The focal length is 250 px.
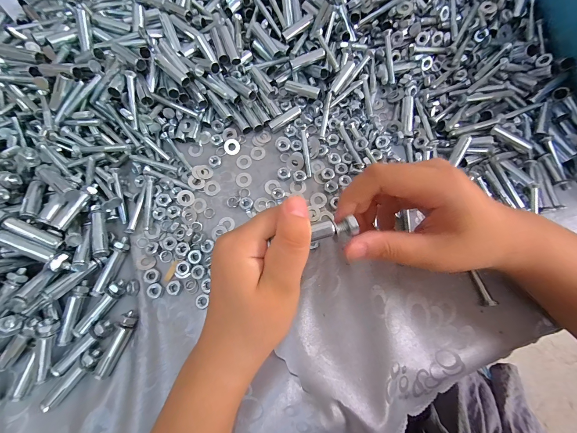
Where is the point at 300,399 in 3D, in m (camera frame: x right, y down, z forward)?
(0.010, 0.150, 0.207)

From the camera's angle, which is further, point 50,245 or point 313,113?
point 313,113

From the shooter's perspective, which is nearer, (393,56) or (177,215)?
(177,215)

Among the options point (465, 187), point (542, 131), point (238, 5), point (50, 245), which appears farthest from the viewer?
point (238, 5)

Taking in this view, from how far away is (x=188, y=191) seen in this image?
0.850 ft

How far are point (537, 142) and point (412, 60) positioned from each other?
155 mm

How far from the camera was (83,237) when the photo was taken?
23.5 cm

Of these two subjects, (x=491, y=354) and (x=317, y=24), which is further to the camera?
(x=317, y=24)

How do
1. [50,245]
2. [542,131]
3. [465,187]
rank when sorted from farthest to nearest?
[542,131] → [50,245] → [465,187]

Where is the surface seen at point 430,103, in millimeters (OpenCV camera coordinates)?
(154, -123, 275)

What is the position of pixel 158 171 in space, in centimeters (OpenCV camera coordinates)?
(-13.6, -4.7, 26.4)

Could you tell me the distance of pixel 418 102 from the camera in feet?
0.894

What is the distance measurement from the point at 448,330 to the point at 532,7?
353 millimetres

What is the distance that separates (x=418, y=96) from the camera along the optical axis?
10.86 inches

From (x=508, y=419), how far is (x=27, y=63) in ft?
2.260

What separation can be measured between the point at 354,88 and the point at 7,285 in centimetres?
36.5

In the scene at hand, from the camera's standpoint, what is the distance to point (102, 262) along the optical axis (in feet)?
0.771

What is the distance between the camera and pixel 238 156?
0.273m

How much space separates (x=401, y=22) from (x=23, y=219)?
1.345 feet

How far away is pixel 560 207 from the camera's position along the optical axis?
243 millimetres

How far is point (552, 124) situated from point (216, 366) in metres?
0.385

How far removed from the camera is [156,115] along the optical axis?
0.868 ft

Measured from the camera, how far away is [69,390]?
0.210m
